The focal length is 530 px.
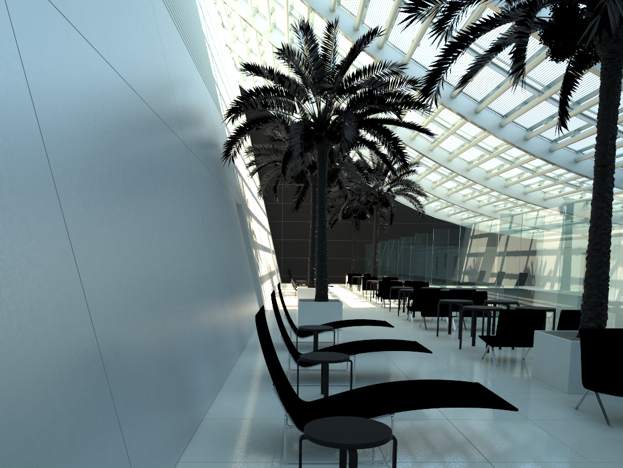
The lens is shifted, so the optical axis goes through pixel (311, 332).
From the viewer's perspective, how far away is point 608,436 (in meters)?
4.85

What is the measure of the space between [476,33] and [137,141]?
490cm

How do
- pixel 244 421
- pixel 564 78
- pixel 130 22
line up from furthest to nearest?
pixel 564 78, pixel 130 22, pixel 244 421

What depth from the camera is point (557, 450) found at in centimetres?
449

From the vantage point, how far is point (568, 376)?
6415mm

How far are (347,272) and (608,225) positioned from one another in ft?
99.9

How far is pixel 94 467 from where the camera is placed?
2.69 meters

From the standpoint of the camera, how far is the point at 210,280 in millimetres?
7396

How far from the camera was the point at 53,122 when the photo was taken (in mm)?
3091

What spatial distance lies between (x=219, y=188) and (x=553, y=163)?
12603 millimetres

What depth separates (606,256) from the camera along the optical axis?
6694mm

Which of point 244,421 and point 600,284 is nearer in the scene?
point 244,421

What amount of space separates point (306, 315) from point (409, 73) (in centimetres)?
1038

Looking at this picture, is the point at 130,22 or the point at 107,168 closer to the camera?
the point at 107,168

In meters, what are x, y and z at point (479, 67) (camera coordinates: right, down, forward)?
(2.62, -4.13, 8.26)

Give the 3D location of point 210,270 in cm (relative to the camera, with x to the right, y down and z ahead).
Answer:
(-145, -89, 761)

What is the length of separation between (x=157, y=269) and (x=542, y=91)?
1414 centimetres

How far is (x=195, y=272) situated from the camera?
6455 millimetres

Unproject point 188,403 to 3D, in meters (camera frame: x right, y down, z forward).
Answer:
(-1.11, 0.64, 4.82)

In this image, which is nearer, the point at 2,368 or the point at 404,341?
the point at 2,368

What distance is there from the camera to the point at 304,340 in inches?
413

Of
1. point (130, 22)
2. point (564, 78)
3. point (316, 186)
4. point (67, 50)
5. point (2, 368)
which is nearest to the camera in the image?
point (2, 368)

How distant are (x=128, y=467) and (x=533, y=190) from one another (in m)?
23.8
